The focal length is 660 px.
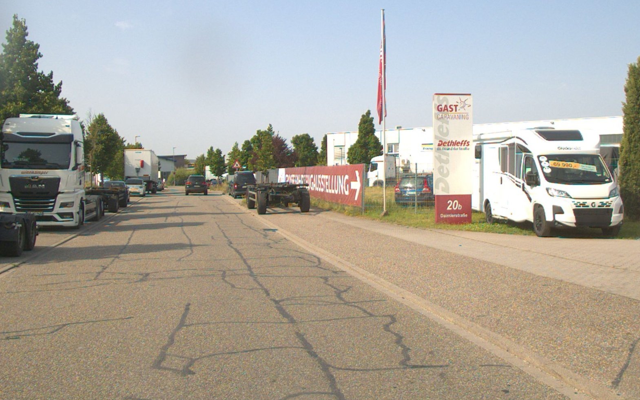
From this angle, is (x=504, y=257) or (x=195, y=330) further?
(x=504, y=257)

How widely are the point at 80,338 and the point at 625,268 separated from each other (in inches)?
333

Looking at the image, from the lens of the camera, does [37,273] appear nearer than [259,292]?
No

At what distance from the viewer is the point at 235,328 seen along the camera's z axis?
23.5 feet

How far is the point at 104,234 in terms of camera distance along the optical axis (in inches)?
838

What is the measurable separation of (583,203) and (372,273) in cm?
732

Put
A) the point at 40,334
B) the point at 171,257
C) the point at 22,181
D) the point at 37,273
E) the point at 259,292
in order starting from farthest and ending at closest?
the point at 22,181 > the point at 171,257 > the point at 37,273 > the point at 259,292 > the point at 40,334

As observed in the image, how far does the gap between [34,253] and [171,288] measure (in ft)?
24.4

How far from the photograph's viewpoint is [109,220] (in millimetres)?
28175

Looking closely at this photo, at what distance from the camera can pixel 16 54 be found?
1099 inches

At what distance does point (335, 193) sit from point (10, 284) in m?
21.4

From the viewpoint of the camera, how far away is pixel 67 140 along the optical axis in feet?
71.7

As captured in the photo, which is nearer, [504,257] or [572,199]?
[504,257]

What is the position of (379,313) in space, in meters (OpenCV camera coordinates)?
(0.74, 1.33, 8.13)

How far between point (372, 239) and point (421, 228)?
344cm

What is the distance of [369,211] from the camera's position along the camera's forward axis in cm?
2671

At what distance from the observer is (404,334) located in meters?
6.68

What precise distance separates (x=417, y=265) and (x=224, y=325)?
5631 mm

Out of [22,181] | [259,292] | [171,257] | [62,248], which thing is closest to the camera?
[259,292]

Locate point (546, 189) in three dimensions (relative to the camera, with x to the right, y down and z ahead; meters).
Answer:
(5.75, -0.25, 16.72)

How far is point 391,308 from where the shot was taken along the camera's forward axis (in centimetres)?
837

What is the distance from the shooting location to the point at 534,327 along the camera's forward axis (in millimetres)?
7011

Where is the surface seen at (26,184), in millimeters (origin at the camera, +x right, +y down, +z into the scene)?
(-9598, -493, 21512)
